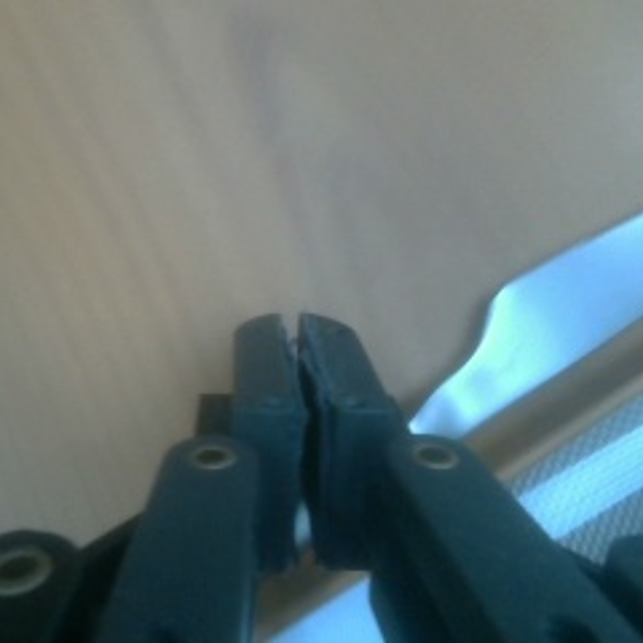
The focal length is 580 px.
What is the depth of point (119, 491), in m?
0.119
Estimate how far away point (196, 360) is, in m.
0.124
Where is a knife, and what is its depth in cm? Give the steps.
Pixel: (566, 306)
Edge pixels: (577, 245), (630, 326)
Apparent span = √((630 − 577)² + (326 − 245)²) = 97 px
True span ≈ 2.2 cm
Distance from the camera = focal length × true span / apparent span = 580 × 2.2 / 97 = 13.2 cm
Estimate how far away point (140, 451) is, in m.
0.121
